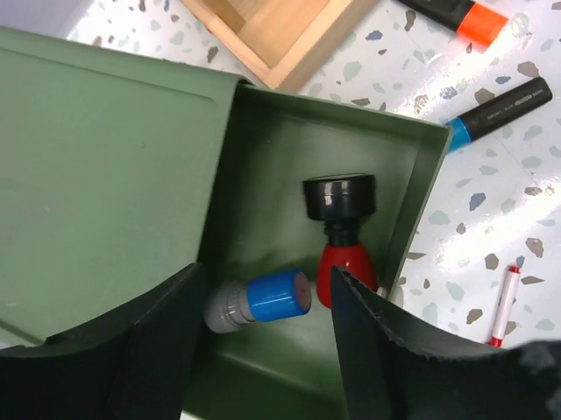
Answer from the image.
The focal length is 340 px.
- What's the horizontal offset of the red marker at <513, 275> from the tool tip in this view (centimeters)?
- 22.3 centimeters to the right.
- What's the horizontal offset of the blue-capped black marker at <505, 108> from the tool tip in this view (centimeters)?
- 20.4 centimeters to the right.
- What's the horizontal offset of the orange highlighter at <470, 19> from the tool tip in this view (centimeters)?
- 17.4 centimeters to the right.
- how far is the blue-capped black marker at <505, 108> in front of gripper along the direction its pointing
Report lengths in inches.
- Approximately 7.3 inches.
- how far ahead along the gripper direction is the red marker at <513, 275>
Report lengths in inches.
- Approximately 3.4 inches.
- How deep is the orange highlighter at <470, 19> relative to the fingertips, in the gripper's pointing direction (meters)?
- Approximately 0.247 meters.
